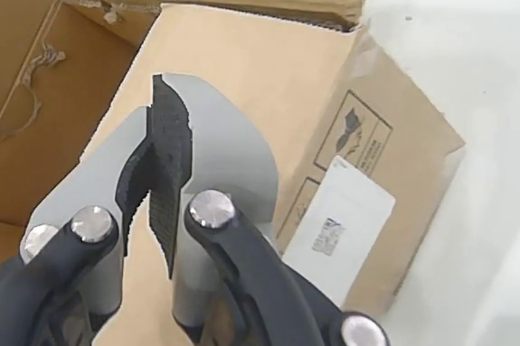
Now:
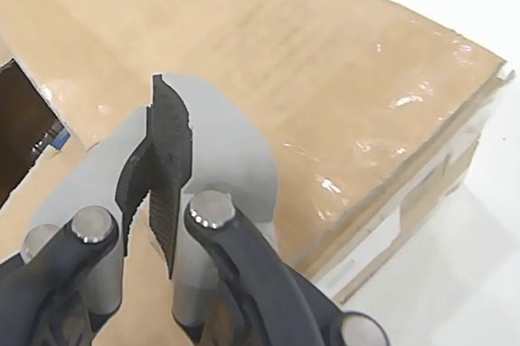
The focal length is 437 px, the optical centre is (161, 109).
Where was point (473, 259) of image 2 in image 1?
[489, 208]
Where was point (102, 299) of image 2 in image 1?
on the gripper
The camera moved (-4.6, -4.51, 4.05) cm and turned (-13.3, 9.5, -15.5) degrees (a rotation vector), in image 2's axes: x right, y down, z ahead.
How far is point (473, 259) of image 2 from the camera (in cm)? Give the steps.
In image 1: (489, 208)
Lens distortion: too large to triangulate
Estimated depth ≈ 23.8 cm
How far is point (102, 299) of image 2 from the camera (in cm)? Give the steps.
In image 1: it moves with the camera, so can't triangulate
Estimated depth ≈ 8.8 cm
